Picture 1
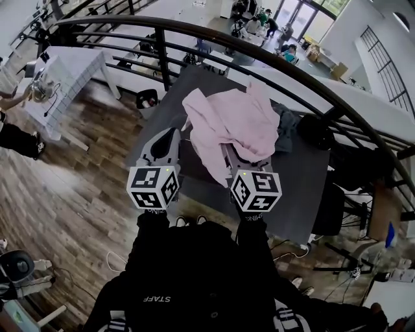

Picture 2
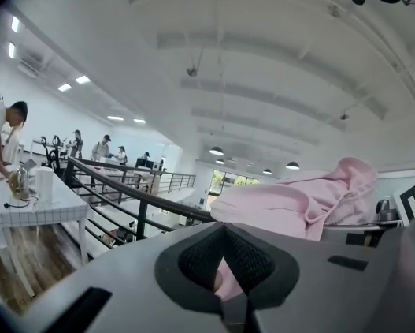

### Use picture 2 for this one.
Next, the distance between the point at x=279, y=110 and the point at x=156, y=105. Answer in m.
3.59 metres

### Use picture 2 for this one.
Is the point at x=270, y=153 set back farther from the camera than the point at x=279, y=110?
yes

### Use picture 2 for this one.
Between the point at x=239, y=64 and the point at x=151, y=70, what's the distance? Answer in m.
1.97 metres

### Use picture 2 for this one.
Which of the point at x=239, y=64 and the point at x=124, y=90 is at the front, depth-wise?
the point at x=124, y=90

